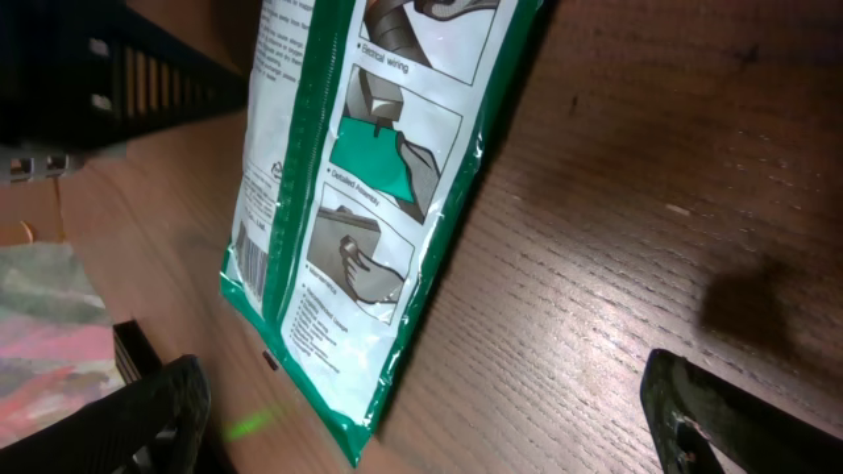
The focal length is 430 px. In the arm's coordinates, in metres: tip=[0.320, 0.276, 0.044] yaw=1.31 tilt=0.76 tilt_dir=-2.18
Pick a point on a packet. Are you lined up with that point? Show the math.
Packet: at (382, 73)
Going straight down, the gripper lands at: (534, 321)
Gap right in the picture: about -0.051 m
Gap up in the picture: about 0.079 m
Picture right, in the arm's axes = (cos(yaw), sin(yaw)) = (cos(1.31), sin(1.31)) = (0.258, 0.966)
Picture up, in the arm's axes = (-sin(yaw), cos(yaw)) = (-0.966, 0.258)
Move = gap right * picture right + gap up * picture up = -0.051 * (0.258, 0.966) + 0.079 * (-0.966, 0.258) = (-0.089, -0.029) m
Target = tip + move = (0.320, 0.276) + (-0.089, -0.029) = (0.231, 0.247) m
Length of the move = sqrt((-0.089)^2 + (-0.029)^2) = 0.094 m
Lined up (within 0.02 m)? 0.094 >= 0.02, so no
